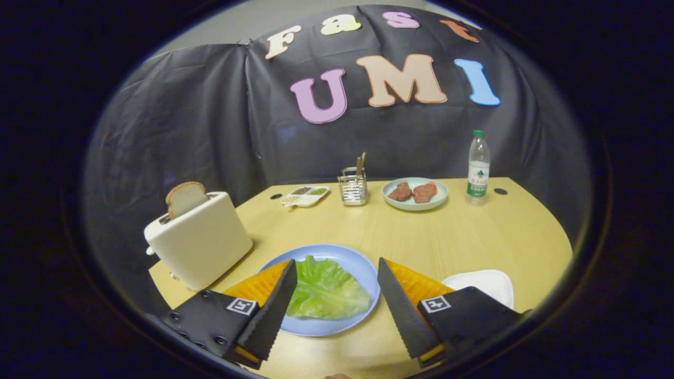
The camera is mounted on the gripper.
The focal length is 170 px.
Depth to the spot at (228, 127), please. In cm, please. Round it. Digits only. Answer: 77
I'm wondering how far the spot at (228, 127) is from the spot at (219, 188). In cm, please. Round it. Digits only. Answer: 41
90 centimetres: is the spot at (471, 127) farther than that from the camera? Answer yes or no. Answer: no
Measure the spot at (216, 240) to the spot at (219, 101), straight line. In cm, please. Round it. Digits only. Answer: 95
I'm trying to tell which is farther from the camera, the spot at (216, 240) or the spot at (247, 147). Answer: spot at (247, 147)
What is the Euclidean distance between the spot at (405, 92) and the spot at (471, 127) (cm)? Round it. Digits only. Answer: 36
